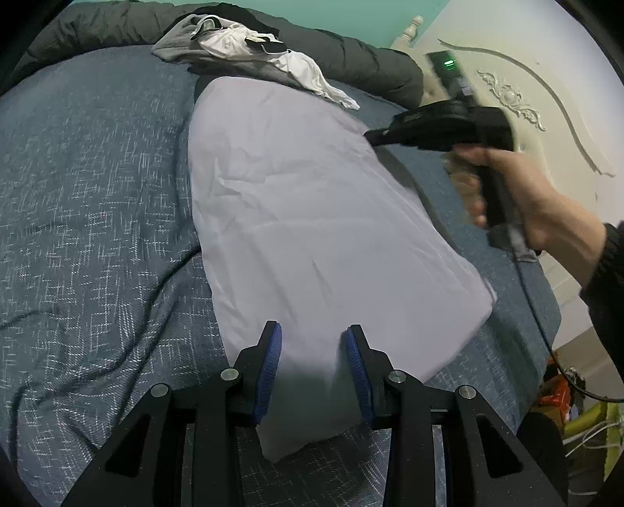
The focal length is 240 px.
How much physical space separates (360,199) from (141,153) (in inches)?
7.88

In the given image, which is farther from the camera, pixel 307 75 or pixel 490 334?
pixel 307 75

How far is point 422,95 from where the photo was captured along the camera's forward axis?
0.78m

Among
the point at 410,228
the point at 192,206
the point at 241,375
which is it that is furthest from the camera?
the point at 410,228

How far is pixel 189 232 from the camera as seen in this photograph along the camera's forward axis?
0.15 metres

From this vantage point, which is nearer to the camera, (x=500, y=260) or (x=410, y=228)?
(x=410, y=228)

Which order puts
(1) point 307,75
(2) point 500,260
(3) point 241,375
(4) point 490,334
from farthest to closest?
1. (1) point 307,75
2. (2) point 500,260
3. (4) point 490,334
4. (3) point 241,375

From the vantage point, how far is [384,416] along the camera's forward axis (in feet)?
0.21

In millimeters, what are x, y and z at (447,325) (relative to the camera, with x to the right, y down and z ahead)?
(97, 40, 152)

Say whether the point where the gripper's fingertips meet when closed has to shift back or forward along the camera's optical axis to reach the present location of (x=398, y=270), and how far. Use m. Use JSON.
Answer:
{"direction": "forward", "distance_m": 0.032}

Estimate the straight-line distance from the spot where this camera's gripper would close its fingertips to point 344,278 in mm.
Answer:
37

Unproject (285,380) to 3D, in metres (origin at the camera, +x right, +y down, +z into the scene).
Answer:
(-0.013, 0.054, 0.109)

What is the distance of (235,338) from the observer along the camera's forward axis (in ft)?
0.39

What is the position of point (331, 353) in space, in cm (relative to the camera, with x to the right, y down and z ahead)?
(0.9, 4.3, 12.0)

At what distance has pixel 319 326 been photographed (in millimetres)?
126

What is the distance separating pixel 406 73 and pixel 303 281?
1.03 meters

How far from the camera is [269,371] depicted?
0.08m

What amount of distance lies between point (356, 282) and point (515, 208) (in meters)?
0.19

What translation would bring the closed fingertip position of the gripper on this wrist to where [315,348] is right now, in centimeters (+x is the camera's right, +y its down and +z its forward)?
(0.1, 0.5, -1.1)

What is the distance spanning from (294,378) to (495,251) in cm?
48.0

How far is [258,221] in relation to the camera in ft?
0.47

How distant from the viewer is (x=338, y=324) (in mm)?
129

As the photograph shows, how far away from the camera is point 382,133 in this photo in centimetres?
23.6

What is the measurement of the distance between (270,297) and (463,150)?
218 mm

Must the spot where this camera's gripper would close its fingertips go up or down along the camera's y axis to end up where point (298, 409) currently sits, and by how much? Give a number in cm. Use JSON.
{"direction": "down", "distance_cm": 3.4}

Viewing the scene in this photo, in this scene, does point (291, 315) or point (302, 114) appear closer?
point (291, 315)

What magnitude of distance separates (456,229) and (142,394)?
0.45 m
